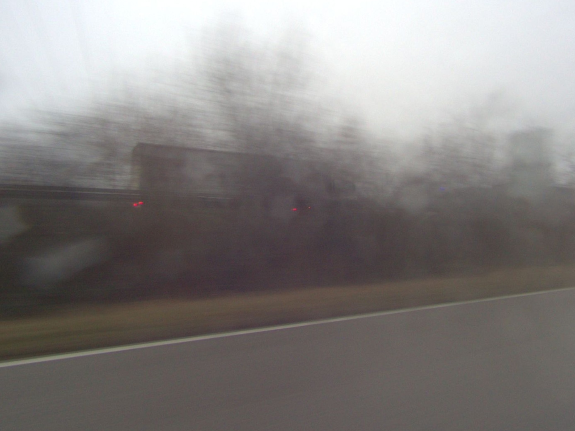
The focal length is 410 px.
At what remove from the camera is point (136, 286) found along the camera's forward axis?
9.16m

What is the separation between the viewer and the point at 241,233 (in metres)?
11.0

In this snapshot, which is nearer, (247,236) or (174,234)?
(174,234)

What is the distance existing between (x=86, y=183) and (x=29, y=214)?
2414mm

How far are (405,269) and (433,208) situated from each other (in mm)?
2354

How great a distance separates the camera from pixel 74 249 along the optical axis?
9643 mm

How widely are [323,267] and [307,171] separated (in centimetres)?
271

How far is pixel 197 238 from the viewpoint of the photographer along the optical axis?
9972 mm

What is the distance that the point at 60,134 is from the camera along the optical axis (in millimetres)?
10051

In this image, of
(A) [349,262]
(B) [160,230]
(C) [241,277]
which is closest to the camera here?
(B) [160,230]

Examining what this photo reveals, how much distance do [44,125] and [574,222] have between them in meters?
21.2

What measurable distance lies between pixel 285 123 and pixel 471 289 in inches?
266

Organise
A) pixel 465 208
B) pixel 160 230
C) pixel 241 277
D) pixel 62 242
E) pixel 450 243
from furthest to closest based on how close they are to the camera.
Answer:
pixel 465 208 → pixel 450 243 → pixel 241 277 → pixel 160 230 → pixel 62 242

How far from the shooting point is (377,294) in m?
7.69

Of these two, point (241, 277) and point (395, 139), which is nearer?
point (241, 277)

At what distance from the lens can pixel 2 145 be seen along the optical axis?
939 centimetres

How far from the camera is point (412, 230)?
1464cm

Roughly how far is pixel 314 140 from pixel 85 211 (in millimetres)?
6608

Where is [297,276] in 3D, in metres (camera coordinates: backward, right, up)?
(-11.19, 0.28, -1.62)

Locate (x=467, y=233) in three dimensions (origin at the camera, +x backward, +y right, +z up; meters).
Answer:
(-15.19, 6.71, -0.64)

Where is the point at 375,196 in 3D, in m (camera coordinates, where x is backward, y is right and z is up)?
(-13.44, 2.90, 0.61)

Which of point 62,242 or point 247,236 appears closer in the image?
point 62,242

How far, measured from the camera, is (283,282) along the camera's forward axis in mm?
10879
